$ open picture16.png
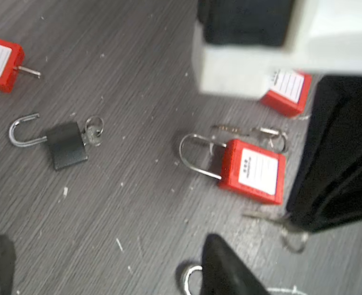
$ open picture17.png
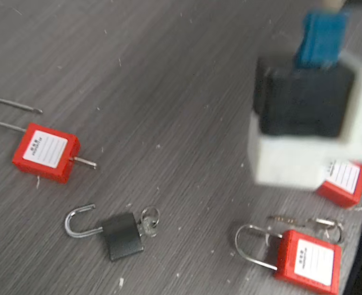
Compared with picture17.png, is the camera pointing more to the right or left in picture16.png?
right

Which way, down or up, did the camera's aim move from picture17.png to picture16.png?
down

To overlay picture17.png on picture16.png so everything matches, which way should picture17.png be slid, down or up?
up

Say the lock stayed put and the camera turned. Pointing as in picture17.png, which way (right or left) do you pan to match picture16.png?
right

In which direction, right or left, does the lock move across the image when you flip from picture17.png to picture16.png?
left

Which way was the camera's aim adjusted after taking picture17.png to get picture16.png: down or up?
down

